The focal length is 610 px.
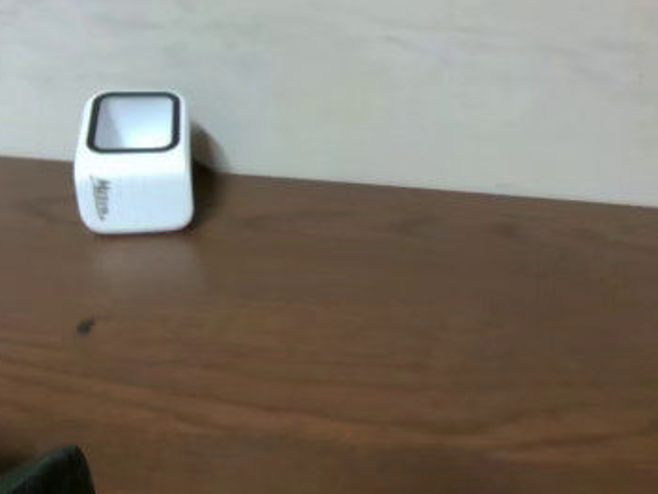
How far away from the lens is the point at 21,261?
47.3 cm

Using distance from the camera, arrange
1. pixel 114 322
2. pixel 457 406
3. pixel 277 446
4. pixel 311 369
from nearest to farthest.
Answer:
pixel 277 446 → pixel 457 406 → pixel 311 369 → pixel 114 322

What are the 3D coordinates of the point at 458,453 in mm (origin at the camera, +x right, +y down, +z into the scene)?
(68, 108, 308)

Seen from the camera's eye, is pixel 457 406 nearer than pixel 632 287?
Yes

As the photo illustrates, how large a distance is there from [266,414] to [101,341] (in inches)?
4.92

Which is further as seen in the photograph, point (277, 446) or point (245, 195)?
point (245, 195)

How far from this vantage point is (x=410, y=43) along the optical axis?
538 mm

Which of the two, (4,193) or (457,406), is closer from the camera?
(457,406)

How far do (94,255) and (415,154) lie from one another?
0.30 m

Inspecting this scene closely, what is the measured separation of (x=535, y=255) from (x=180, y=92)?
0.36 m

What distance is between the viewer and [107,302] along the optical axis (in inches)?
16.81

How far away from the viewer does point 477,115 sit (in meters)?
0.56

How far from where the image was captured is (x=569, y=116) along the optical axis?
1.795 ft

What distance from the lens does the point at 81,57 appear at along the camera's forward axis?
590mm

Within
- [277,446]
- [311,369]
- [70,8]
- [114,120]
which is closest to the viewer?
[277,446]

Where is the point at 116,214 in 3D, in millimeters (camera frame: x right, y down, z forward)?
(-164, -25, 492)

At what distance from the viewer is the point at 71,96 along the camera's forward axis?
609mm

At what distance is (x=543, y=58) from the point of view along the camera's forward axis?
52.7cm

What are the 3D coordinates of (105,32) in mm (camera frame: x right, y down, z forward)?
(-200, -193, 575)

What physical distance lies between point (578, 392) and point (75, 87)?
0.52 meters

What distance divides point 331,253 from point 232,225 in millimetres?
95

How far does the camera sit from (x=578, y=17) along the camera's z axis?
50.7 cm

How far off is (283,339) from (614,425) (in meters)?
0.20
